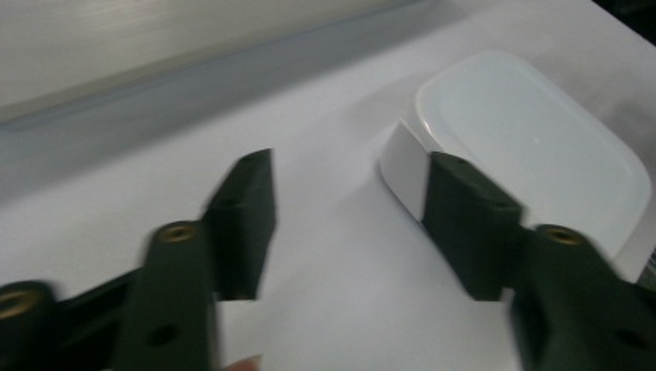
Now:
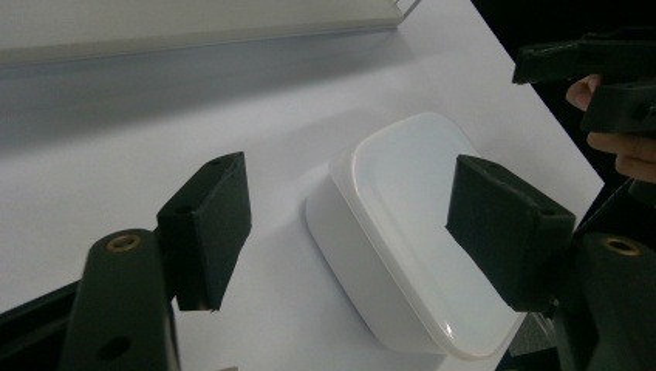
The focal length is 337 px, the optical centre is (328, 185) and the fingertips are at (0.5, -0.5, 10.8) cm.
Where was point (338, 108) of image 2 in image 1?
[396, 74]
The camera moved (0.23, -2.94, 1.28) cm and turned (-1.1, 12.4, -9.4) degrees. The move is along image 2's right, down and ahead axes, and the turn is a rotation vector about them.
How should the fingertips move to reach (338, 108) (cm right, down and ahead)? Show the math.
Same point in image 1: (396, 74)
Lens distortion: small
Corrected for the turn = (396, 74) rotated by (1.1, -12.4, 9.4) degrees = (340, 76)
Parallax in y = 76 - 108 = -32 px
Pixels from centre = 76 - 185 = -109 px
Depth = (focal length * move down - pixels from centre * move ahead) / parallax = (337 * (-2.94) - (-109) * 1.28) / (-32) = (-990.78 - (-139.52)) / (-32) = -851.26 / (-32) = 26.6 cm
Right of the camera = (x - centre x) * depth / focal length = (338 - 328) * 26.6 / 337 = 0.8 cm
Down from the camera = (y - centre y) * depth / focal length = (108 - 185) * 26.6 / 337 = -6.1 cm
From the fingertips = (right, down, depth) - fingertips = (0.8, -6.1, 26.6) - (0.5, -0.5, 10.8) = (0.3, -5.6, 15.8) cm
Would closing now pinch that exact spot? no
